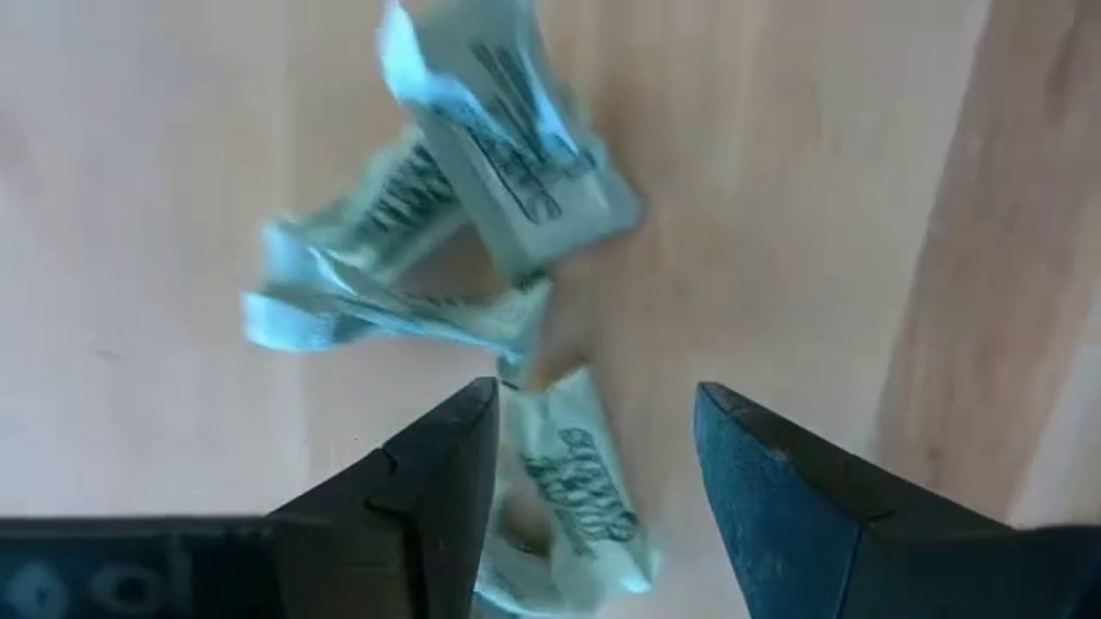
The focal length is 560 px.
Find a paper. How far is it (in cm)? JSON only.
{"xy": [547, 198], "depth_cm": 10.7}
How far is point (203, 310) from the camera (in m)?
0.121
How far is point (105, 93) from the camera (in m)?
0.108
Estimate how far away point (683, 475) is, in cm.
13.7
